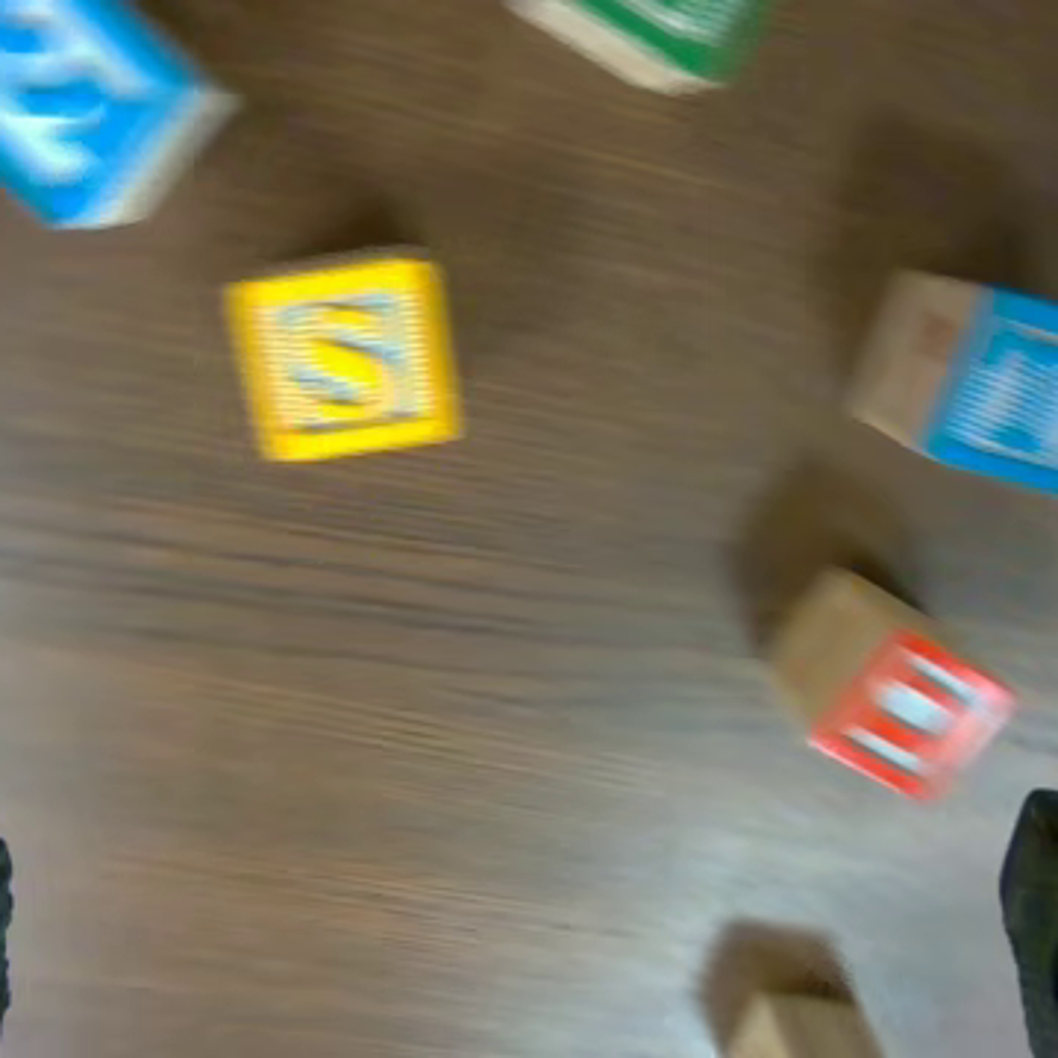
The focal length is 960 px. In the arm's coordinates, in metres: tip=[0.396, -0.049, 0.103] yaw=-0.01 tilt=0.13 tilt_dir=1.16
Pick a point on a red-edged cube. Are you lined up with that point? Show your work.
Red-edged cube: at (903, 706)
Going straight down, the gripper lands at: (447, 514)
Offset right in the image ≈ 0.089 m
Offset up in the image ≈ -0.030 m
Image right, in the arm's axes = (cos(yaw), sin(yaw)) = (cos(-0.01), sin(-0.01)) = (1.000, -0.010)
Image up, in the arm's axes = (-sin(yaw), cos(yaw)) = (0.010, 1.000)
Move = offset right * image right + offset up * image up = 0.089 * (1.000, -0.010) + (-0.030) * (0.010, 1.000) = (0.089, -0.031) m
Target = tip + move = (0.396, -0.049) + (0.089, -0.031) = (0.485, -0.080) m
Length of the move = sqrt(0.089^2 + (-0.031)^2) = 0.094 m
Lined up (within 0.02 m)? 0.094 >= 0.02, so no
